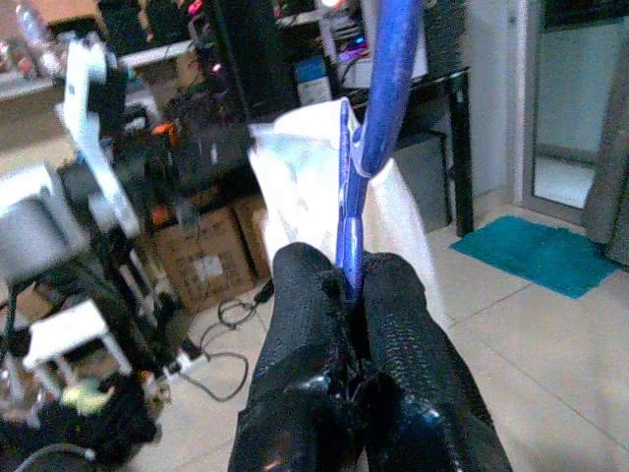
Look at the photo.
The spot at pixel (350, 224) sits 95 mm from the camera.
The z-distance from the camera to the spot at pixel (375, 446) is 62 mm.
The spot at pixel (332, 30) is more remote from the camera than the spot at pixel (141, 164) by 1106 mm.
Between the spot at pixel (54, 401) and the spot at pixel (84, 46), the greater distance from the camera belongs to the spot at pixel (54, 401).
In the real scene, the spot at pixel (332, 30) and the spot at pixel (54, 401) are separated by 1464 mm, point to point.
